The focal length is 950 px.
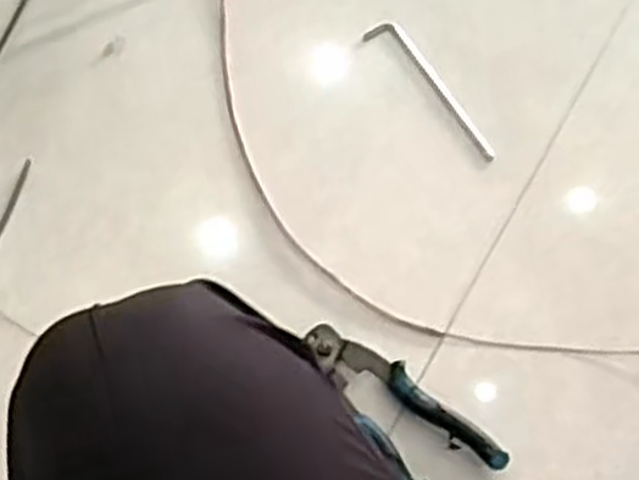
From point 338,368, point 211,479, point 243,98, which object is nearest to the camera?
point 211,479

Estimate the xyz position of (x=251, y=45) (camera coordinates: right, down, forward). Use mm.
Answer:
(-64, -183, 895)

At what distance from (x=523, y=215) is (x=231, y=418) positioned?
521 millimetres

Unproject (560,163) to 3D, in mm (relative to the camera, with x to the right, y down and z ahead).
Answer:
(217, -69, 887)

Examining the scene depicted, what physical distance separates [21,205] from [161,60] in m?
0.192

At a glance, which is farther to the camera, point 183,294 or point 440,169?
point 440,169

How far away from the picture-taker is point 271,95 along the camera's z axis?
0.881m

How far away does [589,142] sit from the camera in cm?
89.3

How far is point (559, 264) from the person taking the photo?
86.3 centimetres

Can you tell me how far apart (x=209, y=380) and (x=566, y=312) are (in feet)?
1.665

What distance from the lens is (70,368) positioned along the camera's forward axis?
0.425 m

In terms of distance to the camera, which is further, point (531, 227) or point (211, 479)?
point (531, 227)

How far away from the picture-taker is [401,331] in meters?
0.815

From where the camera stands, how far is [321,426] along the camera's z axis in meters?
0.428

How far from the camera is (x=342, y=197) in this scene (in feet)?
2.804

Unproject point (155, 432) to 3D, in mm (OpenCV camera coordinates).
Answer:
(-71, 84, 406)

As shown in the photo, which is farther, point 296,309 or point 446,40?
point 446,40

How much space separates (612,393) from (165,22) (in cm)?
52.5

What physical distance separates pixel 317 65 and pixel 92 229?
0.849 feet

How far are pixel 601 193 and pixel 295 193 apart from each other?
275mm

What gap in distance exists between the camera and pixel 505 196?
0.872m

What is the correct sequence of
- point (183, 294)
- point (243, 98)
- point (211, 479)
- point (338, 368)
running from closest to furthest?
point (211, 479) < point (183, 294) < point (338, 368) < point (243, 98)

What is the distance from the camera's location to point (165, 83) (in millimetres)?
886
